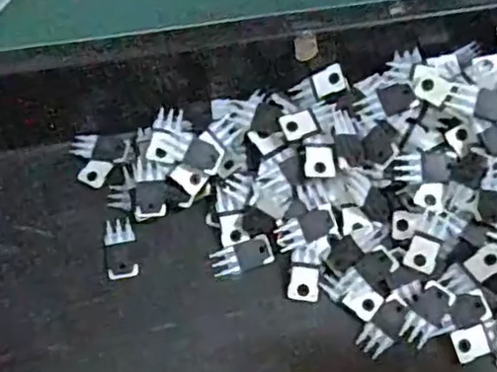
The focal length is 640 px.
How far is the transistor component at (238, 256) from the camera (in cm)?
35.1
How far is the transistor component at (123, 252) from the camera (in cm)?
35.7
